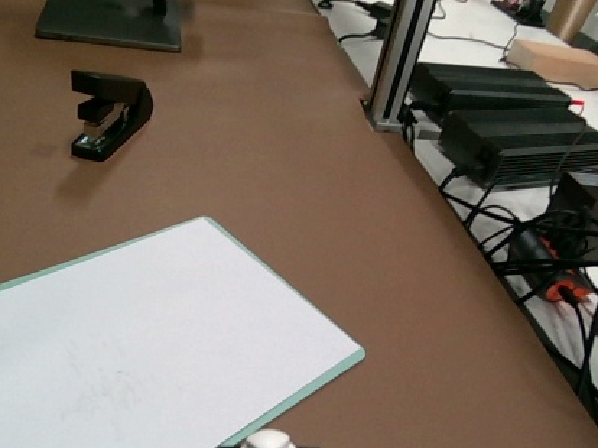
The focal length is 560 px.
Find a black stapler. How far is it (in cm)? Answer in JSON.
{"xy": [120, 106], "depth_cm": 62.6}
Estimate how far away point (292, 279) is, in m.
0.513
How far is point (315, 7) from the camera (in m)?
1.241
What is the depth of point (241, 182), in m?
0.622
